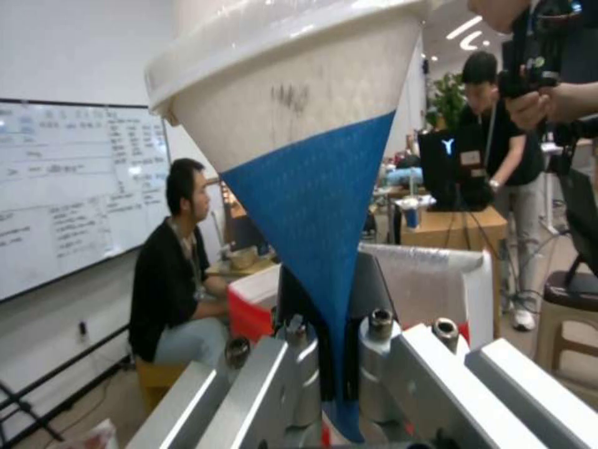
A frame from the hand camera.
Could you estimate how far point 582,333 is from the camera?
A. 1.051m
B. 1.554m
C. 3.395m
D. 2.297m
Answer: B.
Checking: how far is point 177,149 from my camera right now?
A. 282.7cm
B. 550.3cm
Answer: A.
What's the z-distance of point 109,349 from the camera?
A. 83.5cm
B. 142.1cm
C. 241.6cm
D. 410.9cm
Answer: C.
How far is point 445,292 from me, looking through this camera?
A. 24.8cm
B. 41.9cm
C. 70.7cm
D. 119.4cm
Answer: B.
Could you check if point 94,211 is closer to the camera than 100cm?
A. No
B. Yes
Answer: A.
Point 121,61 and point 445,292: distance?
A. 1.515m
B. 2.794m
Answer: B.
